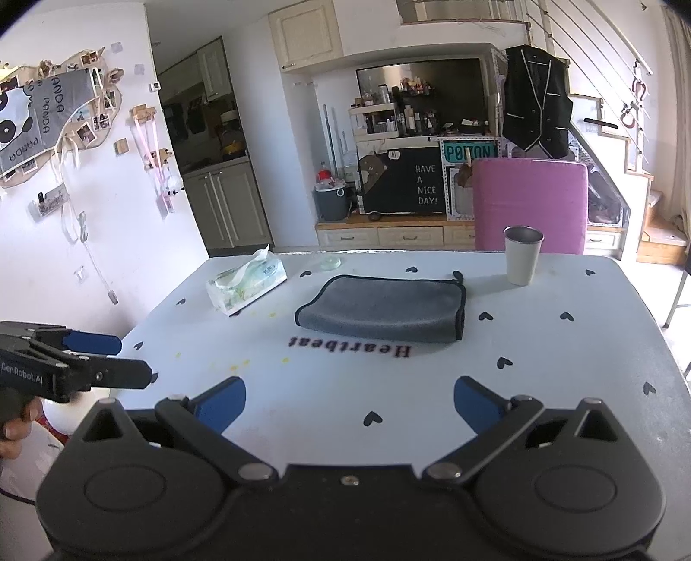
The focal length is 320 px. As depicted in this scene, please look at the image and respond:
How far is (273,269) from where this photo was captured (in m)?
0.744

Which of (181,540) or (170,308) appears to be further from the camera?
(170,308)

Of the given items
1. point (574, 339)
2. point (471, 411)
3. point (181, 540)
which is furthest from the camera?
point (574, 339)

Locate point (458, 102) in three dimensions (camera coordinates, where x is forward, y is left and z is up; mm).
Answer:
(2000, -798, 1487)

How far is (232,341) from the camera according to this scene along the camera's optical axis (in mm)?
614

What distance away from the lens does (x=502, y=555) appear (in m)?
0.034

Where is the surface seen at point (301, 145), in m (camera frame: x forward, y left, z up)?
(2.247, 0.388, 1.176)

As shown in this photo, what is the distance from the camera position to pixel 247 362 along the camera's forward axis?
21.74 inches

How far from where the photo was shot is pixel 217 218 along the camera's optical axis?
2786mm

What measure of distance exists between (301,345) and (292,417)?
0.520 feet

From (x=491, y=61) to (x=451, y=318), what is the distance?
2.021m

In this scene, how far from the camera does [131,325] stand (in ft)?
3.569

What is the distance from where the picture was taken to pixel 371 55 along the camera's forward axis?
1.745 m

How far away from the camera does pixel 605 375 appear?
1.211 feet

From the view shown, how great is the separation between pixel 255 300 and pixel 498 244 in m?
1.645

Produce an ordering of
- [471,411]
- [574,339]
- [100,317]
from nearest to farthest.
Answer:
[471,411], [574,339], [100,317]

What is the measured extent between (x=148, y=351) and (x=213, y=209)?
245.9 cm

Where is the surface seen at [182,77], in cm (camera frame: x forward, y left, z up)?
(204.5, 150.2, 196.6)

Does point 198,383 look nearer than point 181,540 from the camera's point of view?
No

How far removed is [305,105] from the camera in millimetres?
2212

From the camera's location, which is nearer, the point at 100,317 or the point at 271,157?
the point at 100,317

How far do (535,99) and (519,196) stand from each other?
2.101 feet

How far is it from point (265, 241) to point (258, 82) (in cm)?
139.9
